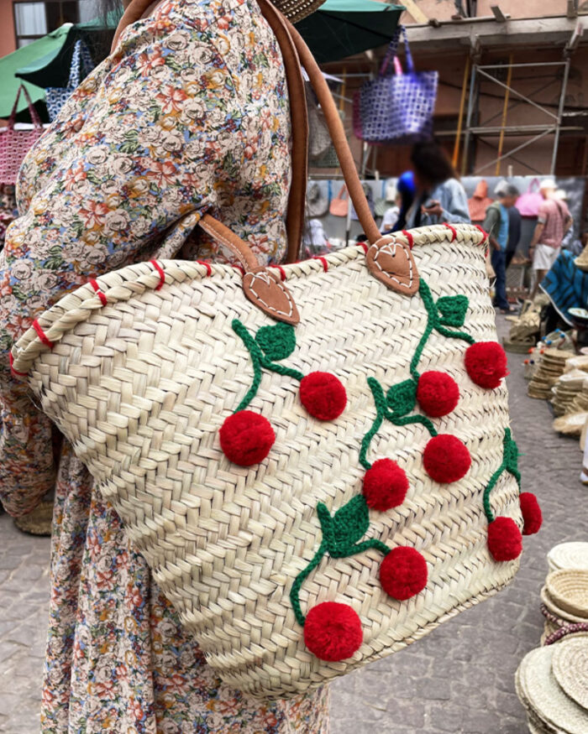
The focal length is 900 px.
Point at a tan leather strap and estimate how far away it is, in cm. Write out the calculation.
Position in the image: (336, 136)
Edge pixels: (287, 22), (375, 242)
Size in pixels = √((375 - 287)² + (242 - 22)²) = 237 px
Actual size ≈ 25.5 cm
Depth = focal length · actual size / size in pixels = 900 · 25.5 / 237 = 96.8 cm
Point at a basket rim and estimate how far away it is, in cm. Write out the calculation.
Position in the image: (181, 271)
Edge pixels: (13, 345), (477, 227)
Size in pixels = √((477 - 13)² + (345 - 227)²) = 479 px
Actual size ≈ 42.9 cm
Depth = focal length · actual size / size in pixels = 900 · 42.9 / 479 = 80.6 cm
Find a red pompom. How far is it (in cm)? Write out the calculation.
Position in the image: (333, 631)
Edge pixels: (318, 604), (346, 658)
Size in pixels = √((346 - 318)² + (658 - 604)²) = 61 px
Actual size ≈ 5.5 cm
Depth = focal length · actual size / size in pixels = 900 · 5.5 / 61 = 81.1 cm
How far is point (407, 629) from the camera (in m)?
0.881
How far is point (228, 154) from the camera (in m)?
0.890
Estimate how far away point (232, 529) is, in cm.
81.6
